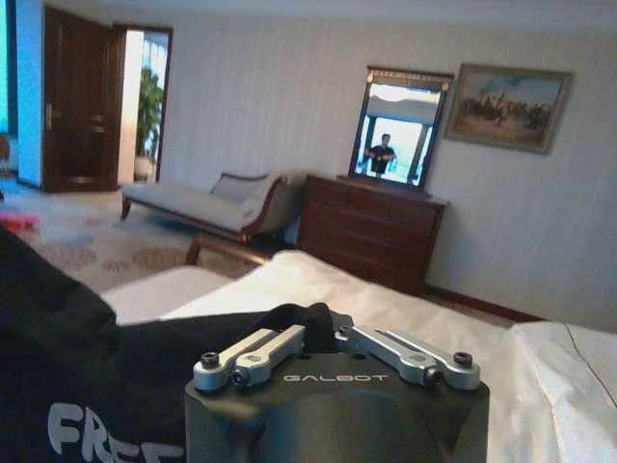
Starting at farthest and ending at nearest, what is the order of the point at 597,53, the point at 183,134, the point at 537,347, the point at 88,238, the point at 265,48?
the point at 183,134
the point at 265,48
the point at 88,238
the point at 597,53
the point at 537,347

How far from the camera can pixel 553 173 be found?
292.8cm

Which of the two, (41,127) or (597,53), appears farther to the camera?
(41,127)

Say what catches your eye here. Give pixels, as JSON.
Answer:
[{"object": "clothes", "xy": [107, 367]}]

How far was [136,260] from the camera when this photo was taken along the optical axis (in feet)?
9.764

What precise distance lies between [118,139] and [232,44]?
2037 millimetres

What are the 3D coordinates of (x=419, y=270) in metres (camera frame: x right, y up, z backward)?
(0.914, -0.294, -2.979)

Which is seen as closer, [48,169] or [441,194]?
[441,194]

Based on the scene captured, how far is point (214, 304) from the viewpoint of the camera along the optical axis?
120.4 centimetres

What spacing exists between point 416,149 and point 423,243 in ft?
2.900

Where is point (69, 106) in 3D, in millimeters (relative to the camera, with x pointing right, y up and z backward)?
(-2674, 1448, -4273)

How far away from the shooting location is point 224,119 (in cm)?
406.7

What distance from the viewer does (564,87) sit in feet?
9.231

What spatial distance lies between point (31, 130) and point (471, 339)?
4878 mm

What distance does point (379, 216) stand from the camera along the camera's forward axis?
305.0 cm

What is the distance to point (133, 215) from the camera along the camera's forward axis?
4119 millimetres

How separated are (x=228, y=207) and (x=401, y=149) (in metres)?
1.678

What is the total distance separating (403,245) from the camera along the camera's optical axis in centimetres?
300.3
